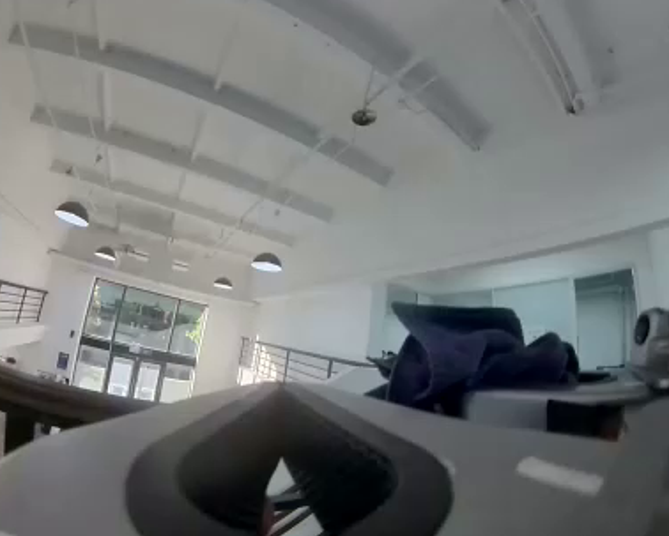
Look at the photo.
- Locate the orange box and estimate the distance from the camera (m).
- This photo doesn't show any orange box.
